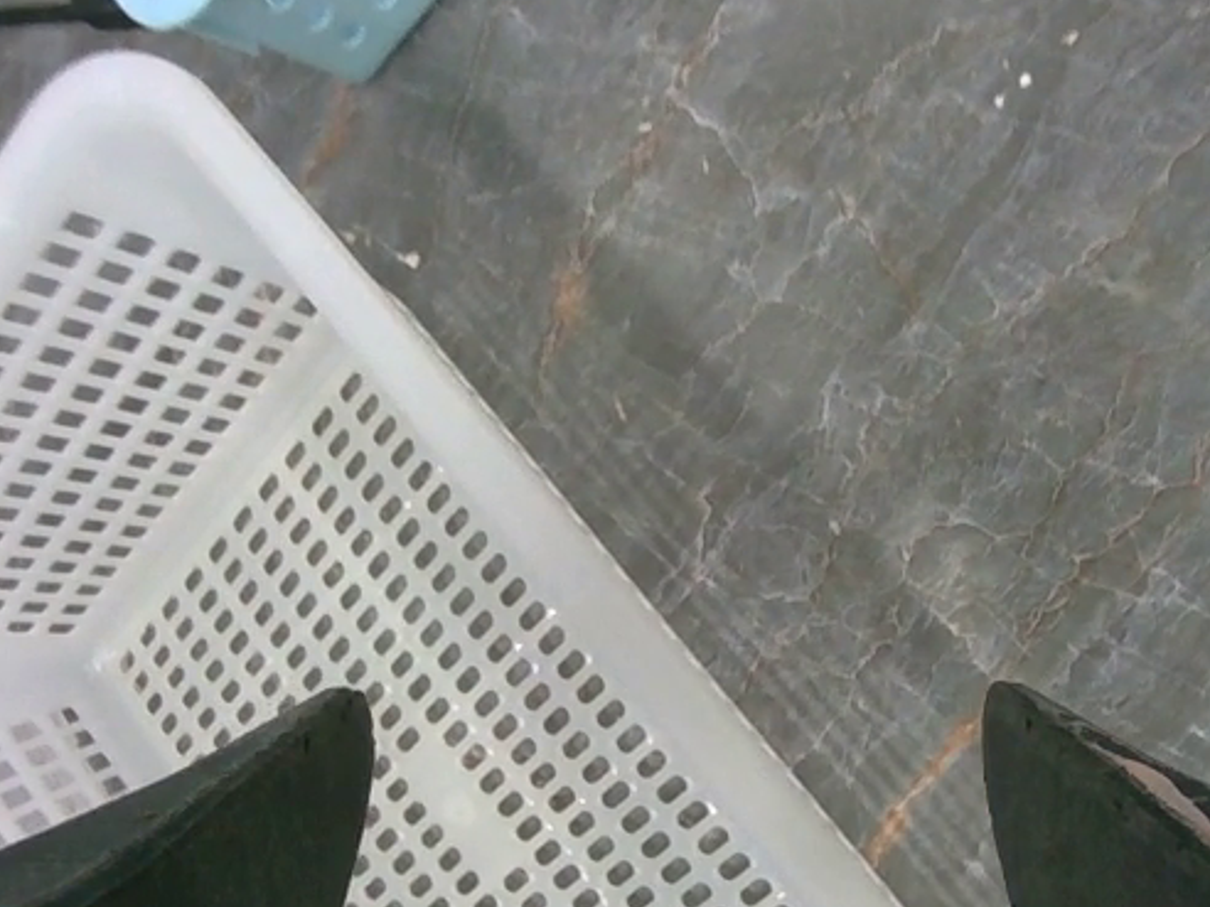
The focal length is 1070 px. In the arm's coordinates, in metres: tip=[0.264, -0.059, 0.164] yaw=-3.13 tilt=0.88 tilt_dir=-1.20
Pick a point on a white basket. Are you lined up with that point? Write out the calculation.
White basket: pixel (166, 502)
Where the gripper would land, going straight down: (895, 599)
Error right in the picture ≈ -0.238 m
Error up in the picture ≈ 0.026 m
Picture right, in the arm's axes = (cos(yaw), sin(yaw)) = (cos(-3.13), sin(-3.13)) = (-1.000, -0.012)
Picture up, in the arm's axes = (-sin(yaw), cos(yaw)) = (0.012, -1.000)
Move = error right × picture right + error up × picture up = -0.238 × (-1.000, -0.012) + 0.026 × (0.012, -1.000) = (0.238, -0.023) m
New position = tip + move = (0.264, -0.059) + (0.238, -0.023) = (0.502, -0.082) m
Length of the move = √(0.238² + (-0.023)²) = 0.239 m
Lined up (within 0.02 m)? 0.239 ≥ 0.02, so no
